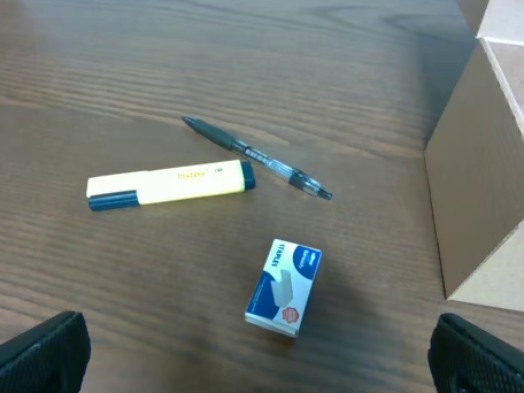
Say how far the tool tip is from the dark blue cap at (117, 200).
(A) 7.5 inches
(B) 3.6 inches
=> A
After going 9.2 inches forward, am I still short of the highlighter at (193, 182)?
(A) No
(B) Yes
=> A
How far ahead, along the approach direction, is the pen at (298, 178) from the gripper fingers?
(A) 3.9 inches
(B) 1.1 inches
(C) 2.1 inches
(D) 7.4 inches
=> D
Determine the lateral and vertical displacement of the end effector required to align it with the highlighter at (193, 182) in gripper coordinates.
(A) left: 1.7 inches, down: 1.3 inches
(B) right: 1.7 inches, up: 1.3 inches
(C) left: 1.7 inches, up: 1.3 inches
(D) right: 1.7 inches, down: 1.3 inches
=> A
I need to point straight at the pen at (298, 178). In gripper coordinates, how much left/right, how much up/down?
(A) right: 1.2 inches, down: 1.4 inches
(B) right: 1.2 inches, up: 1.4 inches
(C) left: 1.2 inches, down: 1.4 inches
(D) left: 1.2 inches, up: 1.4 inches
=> A
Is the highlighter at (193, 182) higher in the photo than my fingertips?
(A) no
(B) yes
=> B
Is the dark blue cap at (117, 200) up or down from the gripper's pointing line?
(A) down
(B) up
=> A
